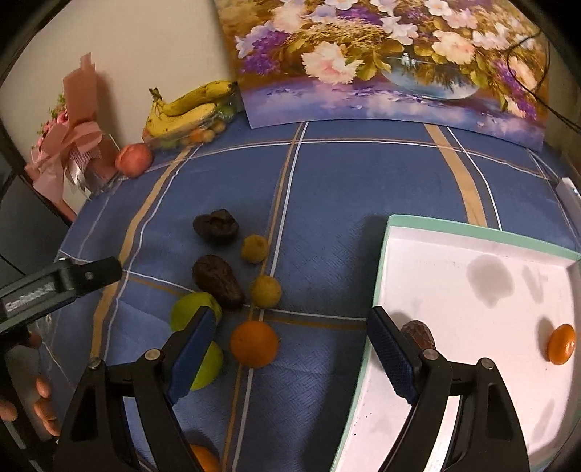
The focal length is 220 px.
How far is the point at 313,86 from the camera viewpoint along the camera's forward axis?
0.881ft

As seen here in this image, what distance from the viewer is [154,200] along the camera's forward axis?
0.30 meters

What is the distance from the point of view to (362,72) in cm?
23.2

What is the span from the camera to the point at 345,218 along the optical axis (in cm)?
20.1

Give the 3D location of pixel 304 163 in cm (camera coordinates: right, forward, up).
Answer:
(1.8, 25.3, 10.3)

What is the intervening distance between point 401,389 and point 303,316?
0.11 metres

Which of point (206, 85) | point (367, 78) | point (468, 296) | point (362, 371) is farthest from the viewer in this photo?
point (206, 85)

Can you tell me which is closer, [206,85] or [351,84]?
[351,84]

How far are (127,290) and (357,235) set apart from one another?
0.891ft

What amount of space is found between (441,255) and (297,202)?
14.8cm

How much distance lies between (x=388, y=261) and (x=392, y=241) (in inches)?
0.74

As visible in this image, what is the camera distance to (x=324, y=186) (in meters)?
0.23

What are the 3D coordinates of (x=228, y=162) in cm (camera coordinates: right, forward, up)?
(-8.7, 29.5, 12.4)

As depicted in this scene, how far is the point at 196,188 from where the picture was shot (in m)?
0.28

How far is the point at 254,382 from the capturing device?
14.7 centimetres

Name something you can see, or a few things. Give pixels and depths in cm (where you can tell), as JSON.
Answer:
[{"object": "small orange", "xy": [560, 343]}, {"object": "dark brown fruit", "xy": [419, 332], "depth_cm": 11.5}, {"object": "flower painting", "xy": [381, 62]}]

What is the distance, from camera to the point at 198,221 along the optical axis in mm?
212

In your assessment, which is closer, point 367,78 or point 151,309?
point 151,309
